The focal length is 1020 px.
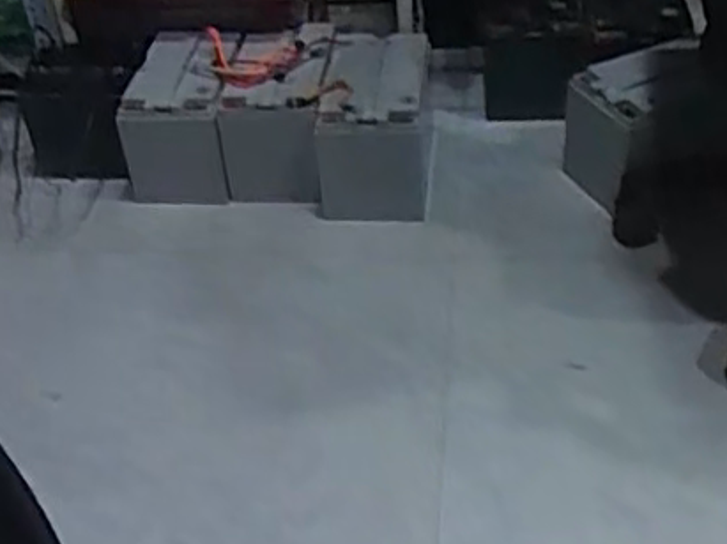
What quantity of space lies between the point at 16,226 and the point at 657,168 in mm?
944

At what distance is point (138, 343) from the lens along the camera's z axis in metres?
1.39

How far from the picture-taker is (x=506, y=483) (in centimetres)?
111.7

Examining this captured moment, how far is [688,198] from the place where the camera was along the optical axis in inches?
50.49

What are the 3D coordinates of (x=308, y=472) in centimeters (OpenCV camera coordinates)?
(-6.3, 23.0, 117.4)

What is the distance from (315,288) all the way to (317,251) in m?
0.07

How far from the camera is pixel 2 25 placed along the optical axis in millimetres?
1753

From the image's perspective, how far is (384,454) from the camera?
116.6 cm

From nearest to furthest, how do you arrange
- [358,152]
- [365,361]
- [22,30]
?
[365,361], [358,152], [22,30]

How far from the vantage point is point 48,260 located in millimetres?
1540

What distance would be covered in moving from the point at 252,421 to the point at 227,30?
0.67 meters

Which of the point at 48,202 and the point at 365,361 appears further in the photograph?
the point at 48,202

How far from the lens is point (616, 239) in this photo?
1397 millimetres

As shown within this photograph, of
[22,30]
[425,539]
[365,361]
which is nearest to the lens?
[425,539]

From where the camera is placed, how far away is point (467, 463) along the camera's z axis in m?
1.09

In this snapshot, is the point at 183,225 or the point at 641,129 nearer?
the point at 641,129

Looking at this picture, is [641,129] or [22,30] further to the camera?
[22,30]

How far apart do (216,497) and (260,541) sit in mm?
90

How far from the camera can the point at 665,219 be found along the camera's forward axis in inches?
52.10

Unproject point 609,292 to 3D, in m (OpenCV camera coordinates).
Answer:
(0.307, 0.025, 1.294)

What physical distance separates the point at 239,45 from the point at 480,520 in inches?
35.56

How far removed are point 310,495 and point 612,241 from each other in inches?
21.70

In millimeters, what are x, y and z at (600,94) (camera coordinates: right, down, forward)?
(327, -246, 1423)
